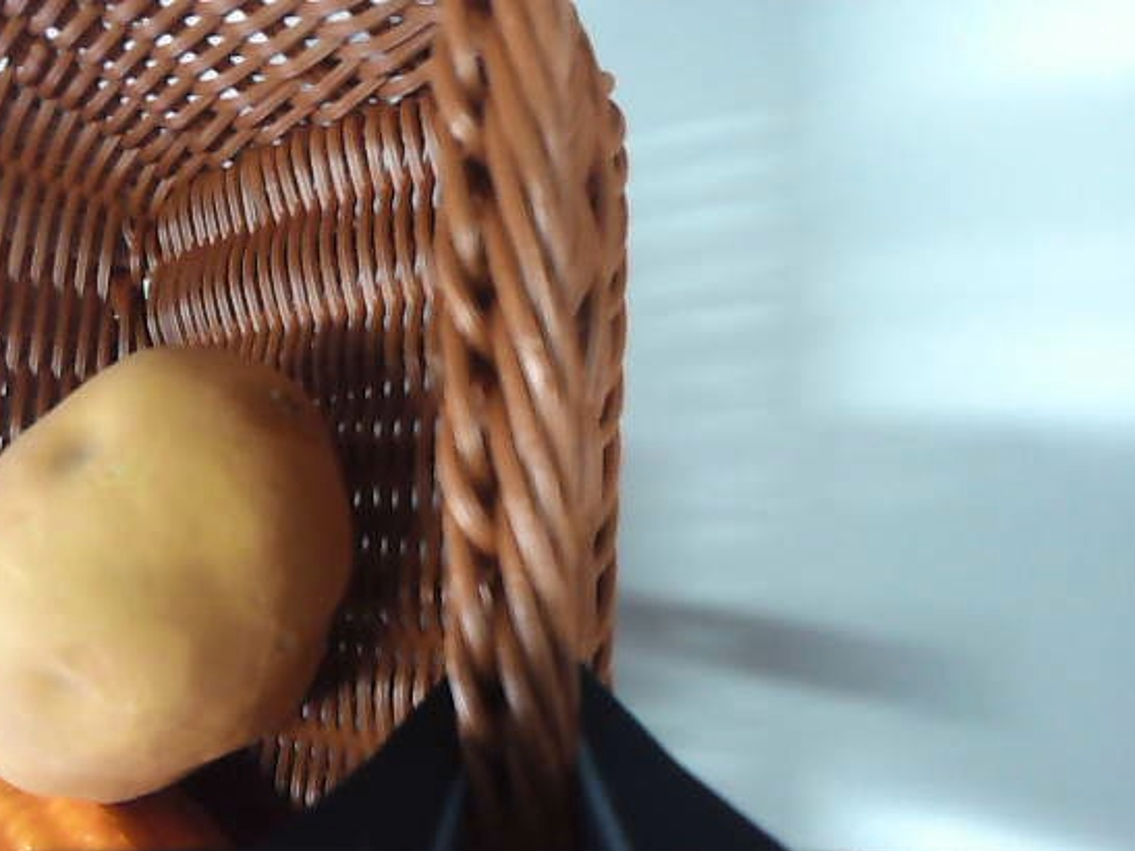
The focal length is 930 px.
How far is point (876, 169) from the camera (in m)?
0.192
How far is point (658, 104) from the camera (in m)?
0.219
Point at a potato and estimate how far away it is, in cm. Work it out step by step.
Pixel: (140, 571)
Edge pixels: (54, 410), (229, 752)
Apparent size = sqrt((229 - 54)^2 + (752 - 410)^2) = 384 px
Physical size ≈ 7.3 cm
Distance from the camera = focal length * physical size / apparent size = 930 * 7.3 / 384 = 17.7 cm
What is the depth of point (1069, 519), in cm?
16.6
